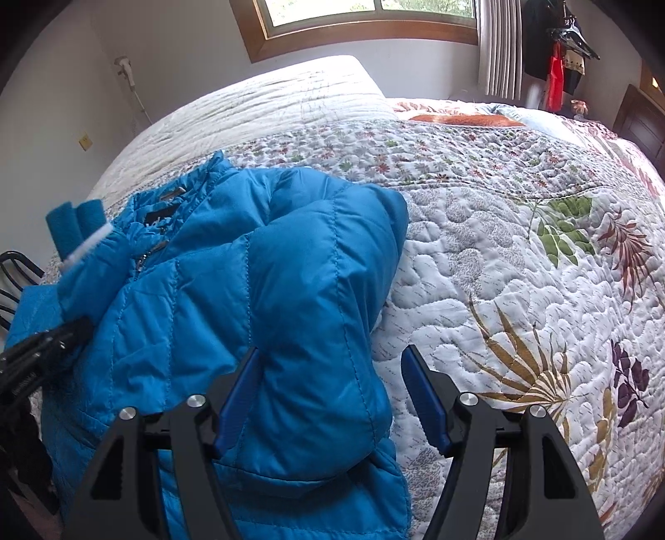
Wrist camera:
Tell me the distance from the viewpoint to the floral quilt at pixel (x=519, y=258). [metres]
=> 0.149
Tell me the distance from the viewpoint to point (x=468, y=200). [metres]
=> 0.182
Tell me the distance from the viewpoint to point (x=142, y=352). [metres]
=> 0.139
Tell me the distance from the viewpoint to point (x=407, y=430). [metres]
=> 0.113
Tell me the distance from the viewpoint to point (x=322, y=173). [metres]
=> 0.202
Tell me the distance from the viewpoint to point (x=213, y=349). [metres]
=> 0.134
